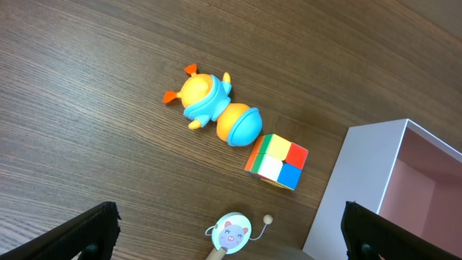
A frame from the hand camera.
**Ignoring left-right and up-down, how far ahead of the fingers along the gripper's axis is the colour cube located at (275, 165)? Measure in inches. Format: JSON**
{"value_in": 5.9}

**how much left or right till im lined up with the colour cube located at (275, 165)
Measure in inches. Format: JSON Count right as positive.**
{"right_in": 2.0}

